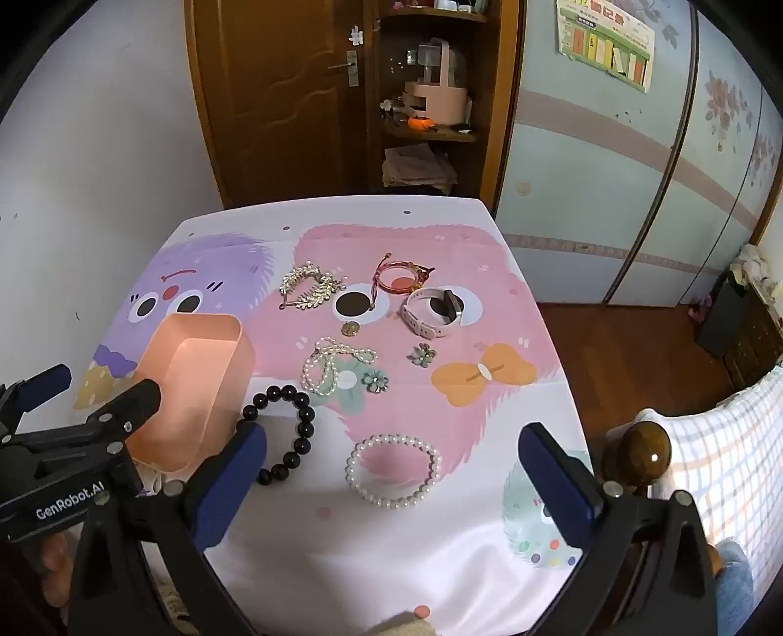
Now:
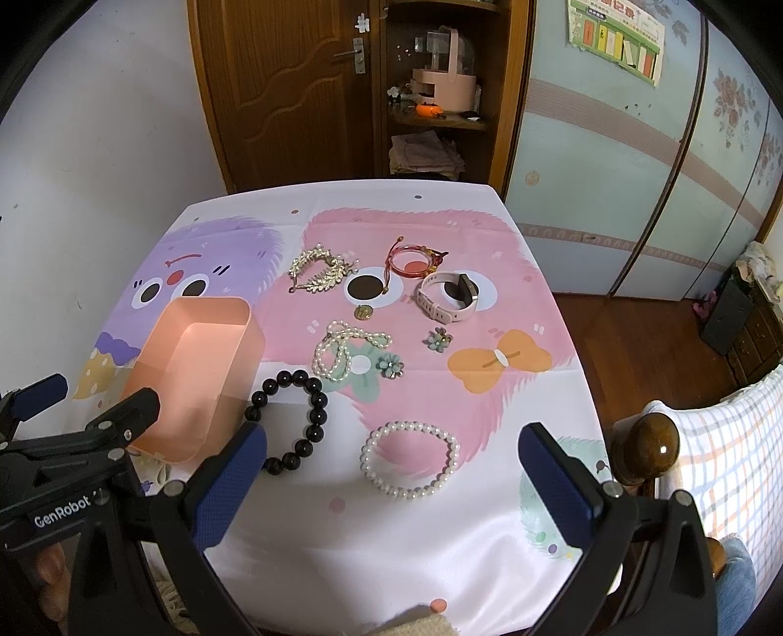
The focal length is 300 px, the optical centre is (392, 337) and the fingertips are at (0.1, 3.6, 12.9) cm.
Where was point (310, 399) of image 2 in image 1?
[298, 413]
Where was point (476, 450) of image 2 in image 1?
[458, 462]
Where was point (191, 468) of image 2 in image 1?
[188, 473]
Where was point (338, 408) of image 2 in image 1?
[325, 421]
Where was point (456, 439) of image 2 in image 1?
[439, 451]
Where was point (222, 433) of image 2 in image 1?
[216, 442]
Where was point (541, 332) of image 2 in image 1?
[526, 345]
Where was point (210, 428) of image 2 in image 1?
[203, 438]
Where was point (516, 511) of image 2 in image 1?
[498, 522]
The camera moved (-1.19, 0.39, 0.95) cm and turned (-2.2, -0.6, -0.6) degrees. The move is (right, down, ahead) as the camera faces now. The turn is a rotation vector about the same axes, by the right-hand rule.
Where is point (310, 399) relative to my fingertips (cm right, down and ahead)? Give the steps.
Same point in image 1: (298, 413)
Lens distortion: small
Without the rotation = (298, 413) rotated by (2.2, 0.6, 0.6) degrees = (302, 400)
Shift in x = 302 − 310 = -8 px, too small to triangulate
Depth by eye ≈ 25.1 cm
Right of the camera ≈ -7.1 cm
Down from the camera ≈ 5.5 cm
Offset = (right, down, depth) − fingertips = (-7.1, 5.5, 25.1) − (0.1, 3.6, 12.9) = (-7.2, 1.9, 12.2) cm
Between the fingers? no
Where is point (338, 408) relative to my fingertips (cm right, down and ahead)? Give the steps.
Same point in image 1: (325, 421)
Lens distortion: too large to triangulate
Depth by eye ≈ 25.7 cm
Right of the camera ≈ -4.7 cm
Down from the camera ≈ 6.3 cm
Offset = (right, down, depth) − fingertips = (-4.7, 6.3, 25.7) − (0.1, 3.6, 12.9) = (-4.8, 2.7, 12.8) cm
Between the fingers? no
